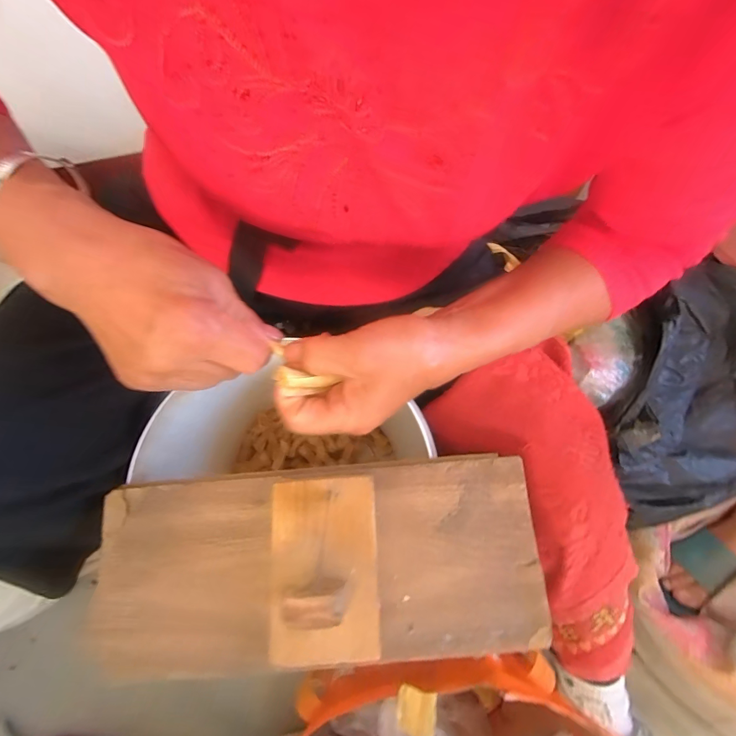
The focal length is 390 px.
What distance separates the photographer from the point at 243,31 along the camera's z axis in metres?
0.158

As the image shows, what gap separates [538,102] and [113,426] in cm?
40.0

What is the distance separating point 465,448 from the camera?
0.396 m

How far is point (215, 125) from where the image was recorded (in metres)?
0.195

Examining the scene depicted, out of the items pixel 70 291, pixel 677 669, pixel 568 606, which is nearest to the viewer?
pixel 70 291

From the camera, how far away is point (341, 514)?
33.7 centimetres

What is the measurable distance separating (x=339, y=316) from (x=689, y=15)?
0.440 m

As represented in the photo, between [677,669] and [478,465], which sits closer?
[478,465]

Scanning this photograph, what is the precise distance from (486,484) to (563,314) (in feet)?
0.580

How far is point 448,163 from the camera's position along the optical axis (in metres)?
0.199

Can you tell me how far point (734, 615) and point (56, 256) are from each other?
81.3 cm

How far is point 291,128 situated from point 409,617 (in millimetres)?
372

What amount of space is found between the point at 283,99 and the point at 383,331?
4.83 inches

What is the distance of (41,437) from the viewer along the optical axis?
12.09 inches

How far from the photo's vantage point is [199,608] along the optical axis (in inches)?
13.31

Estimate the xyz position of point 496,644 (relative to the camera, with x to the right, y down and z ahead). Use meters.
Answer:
(0.109, 0.235, 0.329)

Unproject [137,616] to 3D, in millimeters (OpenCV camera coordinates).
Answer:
(-197, 213, 331)

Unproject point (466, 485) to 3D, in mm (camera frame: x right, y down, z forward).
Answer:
(92, 110, 363)

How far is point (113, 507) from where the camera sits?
357 millimetres

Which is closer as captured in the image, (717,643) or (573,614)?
(573,614)

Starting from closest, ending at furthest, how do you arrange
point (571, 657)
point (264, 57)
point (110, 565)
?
point (264, 57) → point (110, 565) → point (571, 657)

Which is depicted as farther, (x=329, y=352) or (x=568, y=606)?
(x=568, y=606)

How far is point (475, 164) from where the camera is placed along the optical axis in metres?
0.199
